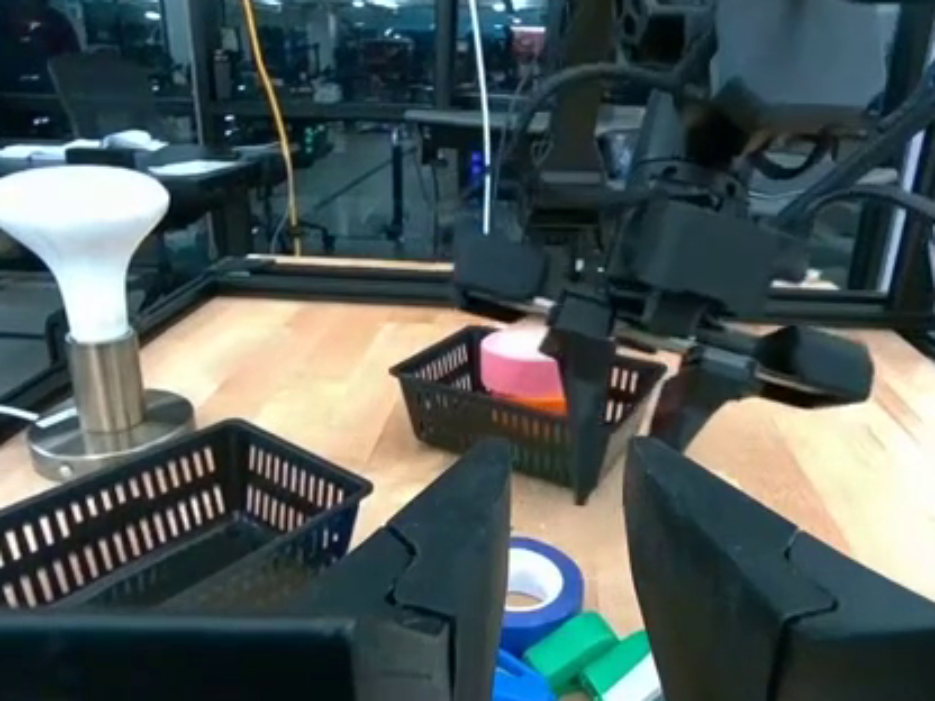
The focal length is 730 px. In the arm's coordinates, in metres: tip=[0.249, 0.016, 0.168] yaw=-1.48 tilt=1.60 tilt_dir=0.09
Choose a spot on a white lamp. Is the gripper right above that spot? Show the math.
White lamp: at (77, 212)
Where the gripper would land: below the picture
Offset right in the picture ≈ -0.241 m
Offset up in the picture ≈ 0.300 m
Picture right, in the arm's axes = (cos(yaw), sin(yaw)) = (cos(-1.48), sin(-1.48)) = (0.091, -0.996)
Picture up, in the arm's axes = (-sin(yaw), cos(yaw)) = (0.996, 0.091)
Move = offset right · picture right + offset up · picture up = -0.241 · (0.091, -0.996) + 0.300 · (0.996, 0.091) = (0.277, 0.267) m
Target = tip + move = (0.249, 0.016) + (0.277, 0.267) = (0.526, 0.283) m
Distance to move = √(0.277² + 0.267²) = 0.385 m
Lined up (within 0.02 m)? 0.385 ≥ 0.02, so no
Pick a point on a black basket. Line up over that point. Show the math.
Black basket: at (207, 524)
Where the gripper would land: below the picture
Offset right in the picture ≈ -0.159 m
Offset up in the picture ≈ 0.242 m
Picture right, in the arm's axes = (cos(yaw), sin(yaw)) = (cos(-1.48), sin(-1.48)) = (0.091, -0.996)
Picture up, in the arm's axes = (-sin(yaw), cos(yaw)) = (0.996, 0.091)
Move = offset right · picture right + offset up · picture up = -0.159 · (0.091, -0.996) + 0.242 · (0.996, 0.091) = (0.227, 0.180) m
Target = tip + move = (0.249, 0.016) + (0.227, 0.180) = (0.476, 0.196) m
Distance to move = √(0.227² + 0.180²) = 0.290 m
Lined up before moving (within 0.02 m)? 0.290 ≥ 0.02, so no
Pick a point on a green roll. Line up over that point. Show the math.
Green roll: at (583, 639)
Where the gripper would land: below the picture
Offset right in the picture ≈ 0.033 m
Offset up in the picture ≈ 0.150 m
Picture right, in the arm's axes = (cos(yaw), sin(yaw)) = (cos(-1.48), sin(-1.48)) = (0.091, -0.996)
Picture up, in the arm's axes = (-sin(yaw), cos(yaw)) = (0.996, 0.091)
Move = offset right · picture right + offset up · picture up = 0.033 · (0.091, -0.996) + 0.150 · (0.996, 0.091) = (0.152, -0.019) m
Target = tip + move = (0.249, 0.016) + (0.152, -0.019) = (0.401, -0.003) m
Distance to move = √(0.152² + (-0.019)²) = 0.153 m
Lined up before moving (within 0.02 m)? 0.153 ≥ 0.02, so no
